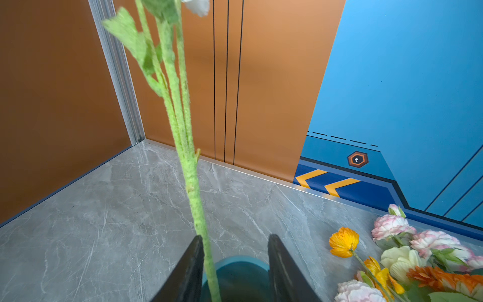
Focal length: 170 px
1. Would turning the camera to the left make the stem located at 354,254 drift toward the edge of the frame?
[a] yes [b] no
a
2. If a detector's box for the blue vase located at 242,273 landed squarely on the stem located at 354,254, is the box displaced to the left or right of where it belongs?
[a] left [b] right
b
